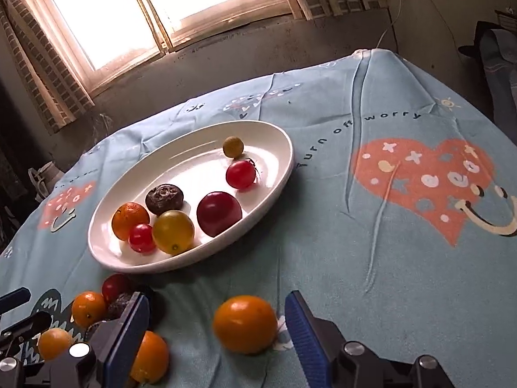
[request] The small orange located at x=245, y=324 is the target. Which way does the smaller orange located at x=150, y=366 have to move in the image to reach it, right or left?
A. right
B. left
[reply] A.
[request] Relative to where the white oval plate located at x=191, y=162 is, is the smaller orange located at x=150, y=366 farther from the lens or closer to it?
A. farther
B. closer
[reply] B.
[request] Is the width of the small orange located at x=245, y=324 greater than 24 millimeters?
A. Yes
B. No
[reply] A.
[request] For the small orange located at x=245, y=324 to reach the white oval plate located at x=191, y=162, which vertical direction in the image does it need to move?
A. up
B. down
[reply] A.
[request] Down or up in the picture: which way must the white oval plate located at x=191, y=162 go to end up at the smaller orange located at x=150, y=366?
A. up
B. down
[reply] B.
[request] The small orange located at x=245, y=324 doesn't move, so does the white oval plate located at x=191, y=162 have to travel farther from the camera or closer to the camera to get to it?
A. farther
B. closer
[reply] B.
